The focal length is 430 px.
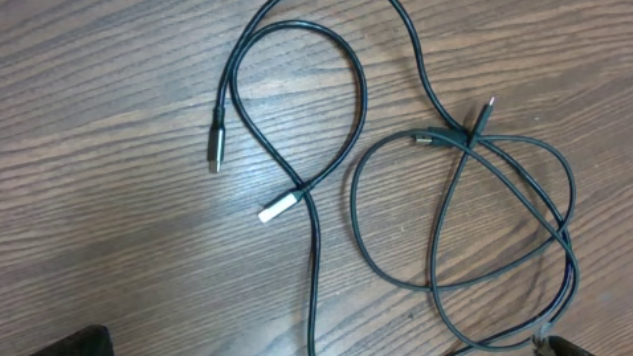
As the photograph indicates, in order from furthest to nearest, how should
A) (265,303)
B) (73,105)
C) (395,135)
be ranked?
(395,135), (265,303), (73,105)

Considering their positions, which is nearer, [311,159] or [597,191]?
[311,159]

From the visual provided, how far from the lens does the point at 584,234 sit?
370 millimetres

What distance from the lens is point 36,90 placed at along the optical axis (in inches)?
10.58

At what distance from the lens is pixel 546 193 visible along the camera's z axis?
36.1 centimetres

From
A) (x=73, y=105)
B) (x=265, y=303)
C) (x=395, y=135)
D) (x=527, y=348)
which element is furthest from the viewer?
(x=527, y=348)

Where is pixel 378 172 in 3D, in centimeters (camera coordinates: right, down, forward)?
(4.6, -0.4, 32.3)

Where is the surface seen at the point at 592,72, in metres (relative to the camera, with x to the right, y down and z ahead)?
(0.243, -0.093, 0.373)

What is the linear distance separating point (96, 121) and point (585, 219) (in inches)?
15.59

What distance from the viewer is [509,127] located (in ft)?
1.153

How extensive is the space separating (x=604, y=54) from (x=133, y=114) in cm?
39.1

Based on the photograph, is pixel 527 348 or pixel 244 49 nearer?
pixel 244 49

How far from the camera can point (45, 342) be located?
0.268 meters

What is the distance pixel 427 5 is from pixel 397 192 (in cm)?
14.5

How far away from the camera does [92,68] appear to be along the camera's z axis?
27.6 centimetres

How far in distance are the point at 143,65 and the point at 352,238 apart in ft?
0.605

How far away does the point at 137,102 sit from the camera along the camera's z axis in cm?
28.2

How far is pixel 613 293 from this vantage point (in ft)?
1.242

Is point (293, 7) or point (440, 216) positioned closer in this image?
point (293, 7)

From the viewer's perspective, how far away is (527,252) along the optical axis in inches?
14.01

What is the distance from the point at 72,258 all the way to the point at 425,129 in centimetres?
26.1

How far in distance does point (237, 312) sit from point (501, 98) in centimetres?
26.5

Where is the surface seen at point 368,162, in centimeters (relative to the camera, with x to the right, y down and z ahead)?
(3.9, -1.2, 32.2)
